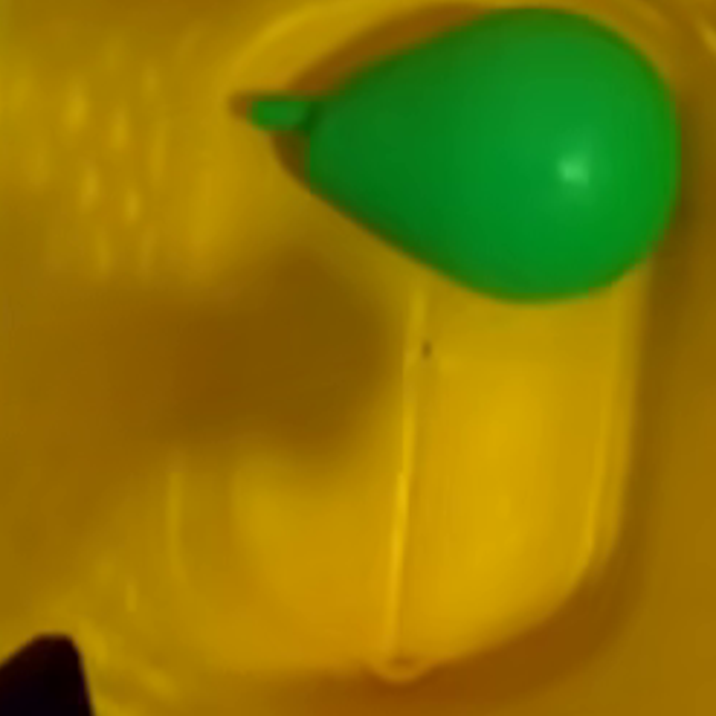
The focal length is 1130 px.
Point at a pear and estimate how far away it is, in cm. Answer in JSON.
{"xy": [505, 146], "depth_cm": 21.6}
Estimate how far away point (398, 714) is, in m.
0.28
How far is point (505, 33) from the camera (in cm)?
22.0
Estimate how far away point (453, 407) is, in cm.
28.6
